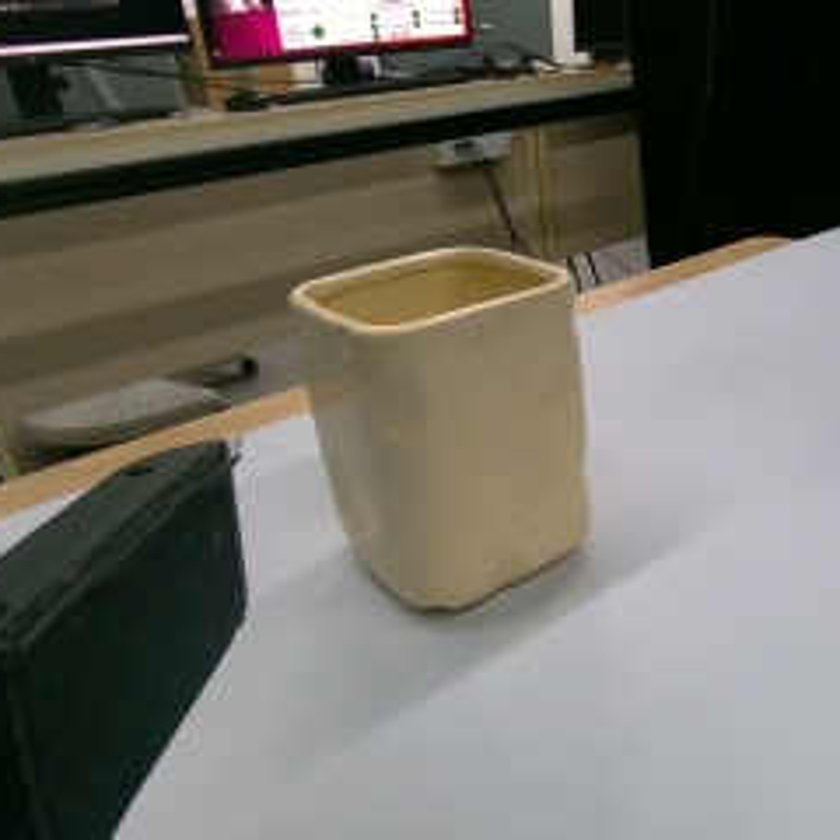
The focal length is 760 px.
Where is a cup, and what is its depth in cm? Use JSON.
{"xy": [453, 421], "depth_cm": 23.7}
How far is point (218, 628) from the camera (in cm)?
8.4
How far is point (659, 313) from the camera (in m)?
0.541
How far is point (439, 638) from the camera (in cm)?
26.2
